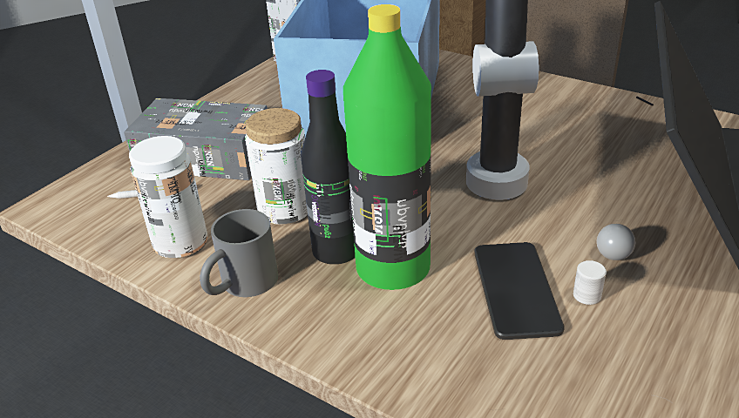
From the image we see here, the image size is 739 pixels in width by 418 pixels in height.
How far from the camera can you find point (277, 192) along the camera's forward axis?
2.920 feet

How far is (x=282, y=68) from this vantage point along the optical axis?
3.325 feet

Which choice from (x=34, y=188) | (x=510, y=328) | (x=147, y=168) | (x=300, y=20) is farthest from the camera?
(x=34, y=188)

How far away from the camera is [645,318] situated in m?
0.764

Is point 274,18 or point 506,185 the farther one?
point 274,18

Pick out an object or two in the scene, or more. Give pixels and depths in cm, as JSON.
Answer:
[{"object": "box", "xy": [200, 133], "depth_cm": 99.6}, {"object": "jar", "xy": [277, 164], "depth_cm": 86.6}, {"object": "bottle", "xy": [389, 156], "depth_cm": 71.3}]

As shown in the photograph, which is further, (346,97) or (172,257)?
(172,257)

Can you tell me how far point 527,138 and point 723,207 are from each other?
0.345 m

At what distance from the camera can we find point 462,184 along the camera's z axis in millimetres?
983

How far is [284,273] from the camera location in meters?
0.850

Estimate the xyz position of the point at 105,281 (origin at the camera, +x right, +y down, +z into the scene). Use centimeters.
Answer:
(-32.5, 8.9, 88.5)

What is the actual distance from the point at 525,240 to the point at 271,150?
32.6 centimetres

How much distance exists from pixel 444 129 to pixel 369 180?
398 mm

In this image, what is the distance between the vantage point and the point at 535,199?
0.946 metres

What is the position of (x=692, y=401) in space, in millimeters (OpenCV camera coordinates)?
(302, 180, 675)

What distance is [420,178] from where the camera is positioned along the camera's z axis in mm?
744

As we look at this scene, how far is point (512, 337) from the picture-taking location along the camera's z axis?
74.4 cm

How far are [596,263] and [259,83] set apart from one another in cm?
71.4
